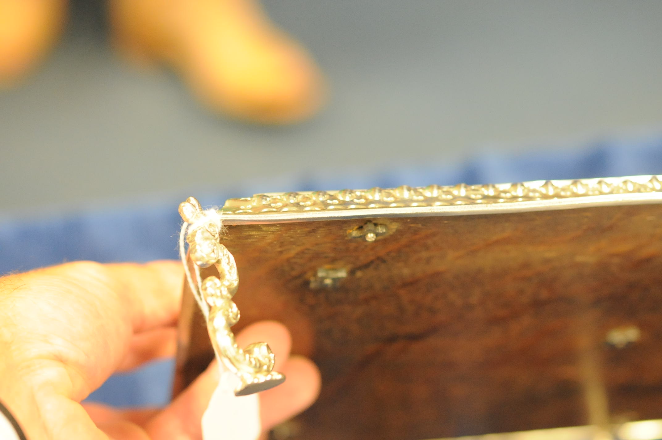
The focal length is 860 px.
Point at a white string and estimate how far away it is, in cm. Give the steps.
Position in the image: (198, 282)
Opposite edges: (203, 211), (204, 318)
Size in pixels = sqrt((204 - 203)^2 + (318 - 211)^2) = 107 px
True size ≈ 3.6 cm
Depth = focal length * true size / size in pixels = 860 * 3.6 / 107 = 28.9 cm
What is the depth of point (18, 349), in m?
0.29
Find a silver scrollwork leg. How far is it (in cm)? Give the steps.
Position in the image: (221, 300)
Opposite edges: (187, 199), (257, 391)
Size in pixels = sqrt((257 - 187)^2 + (391 - 199)^2) = 204 px
True size ≈ 6.7 cm
Depth = focal length * true size / size in pixels = 860 * 6.7 / 204 = 28.2 cm
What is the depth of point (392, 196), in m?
0.29
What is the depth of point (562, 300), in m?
0.37
